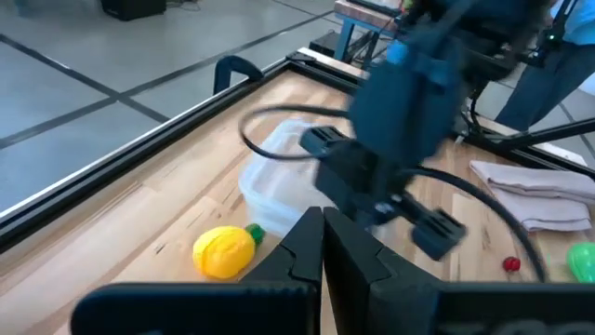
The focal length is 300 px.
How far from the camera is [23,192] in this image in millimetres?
1353

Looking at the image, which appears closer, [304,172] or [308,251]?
[308,251]

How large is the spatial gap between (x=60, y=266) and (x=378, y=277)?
32.1 centimetres

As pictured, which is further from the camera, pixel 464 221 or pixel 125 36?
pixel 125 36

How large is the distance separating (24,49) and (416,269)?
10.617 feet

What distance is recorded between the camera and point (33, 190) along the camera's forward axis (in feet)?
4.49

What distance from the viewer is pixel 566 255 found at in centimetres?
43.5

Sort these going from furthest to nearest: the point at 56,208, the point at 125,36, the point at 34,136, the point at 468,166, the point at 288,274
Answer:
the point at 125,36
the point at 34,136
the point at 468,166
the point at 56,208
the point at 288,274

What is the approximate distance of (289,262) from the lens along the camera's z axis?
6.5 cm

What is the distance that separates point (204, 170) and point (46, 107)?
206.6 cm

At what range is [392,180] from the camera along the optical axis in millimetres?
214

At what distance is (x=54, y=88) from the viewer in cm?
200.6

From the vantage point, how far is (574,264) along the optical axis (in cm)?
40.2

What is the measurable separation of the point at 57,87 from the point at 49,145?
0.68 m

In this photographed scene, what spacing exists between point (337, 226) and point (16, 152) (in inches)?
80.85

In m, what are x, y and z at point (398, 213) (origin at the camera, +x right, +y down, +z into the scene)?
(0.076, 0.033, 0.233)

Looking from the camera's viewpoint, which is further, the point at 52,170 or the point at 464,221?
the point at 52,170

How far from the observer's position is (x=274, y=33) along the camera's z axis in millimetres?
3934

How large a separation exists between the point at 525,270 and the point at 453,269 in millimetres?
114

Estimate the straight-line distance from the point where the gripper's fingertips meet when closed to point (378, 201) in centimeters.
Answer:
11.4

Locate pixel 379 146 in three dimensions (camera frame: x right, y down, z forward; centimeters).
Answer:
(5.3, -1.6, 20.1)

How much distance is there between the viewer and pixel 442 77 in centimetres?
17.5

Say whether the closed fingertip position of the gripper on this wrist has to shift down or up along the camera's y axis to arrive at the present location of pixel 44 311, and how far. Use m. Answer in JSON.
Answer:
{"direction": "down", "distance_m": 0.095}

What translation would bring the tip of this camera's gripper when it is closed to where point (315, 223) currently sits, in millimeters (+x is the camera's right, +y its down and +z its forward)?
(-5, -3, -21)

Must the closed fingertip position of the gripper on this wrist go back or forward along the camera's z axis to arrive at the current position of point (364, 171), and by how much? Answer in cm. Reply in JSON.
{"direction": "forward", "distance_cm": 10.4}

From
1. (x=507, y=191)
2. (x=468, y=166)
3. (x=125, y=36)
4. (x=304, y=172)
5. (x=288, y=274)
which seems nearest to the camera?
(x=288, y=274)

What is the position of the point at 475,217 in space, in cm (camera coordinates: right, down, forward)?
(27.0, 7.2, 45.9)
